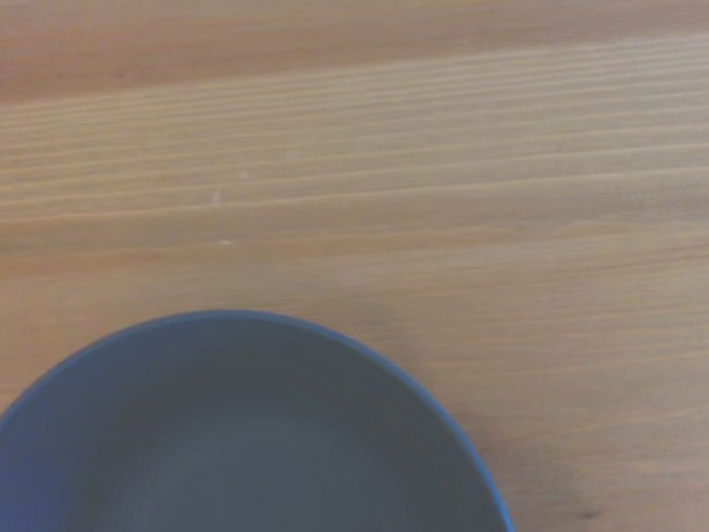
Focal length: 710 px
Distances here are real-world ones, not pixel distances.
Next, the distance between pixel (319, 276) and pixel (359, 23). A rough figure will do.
8 centimetres
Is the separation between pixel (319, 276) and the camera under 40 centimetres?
Yes
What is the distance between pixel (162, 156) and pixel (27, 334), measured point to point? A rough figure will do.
7 centimetres
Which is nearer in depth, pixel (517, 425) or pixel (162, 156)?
Pixel (517, 425)
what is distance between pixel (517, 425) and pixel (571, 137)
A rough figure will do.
8 centimetres
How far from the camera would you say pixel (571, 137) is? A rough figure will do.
21 centimetres
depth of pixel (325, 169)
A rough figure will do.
21 centimetres
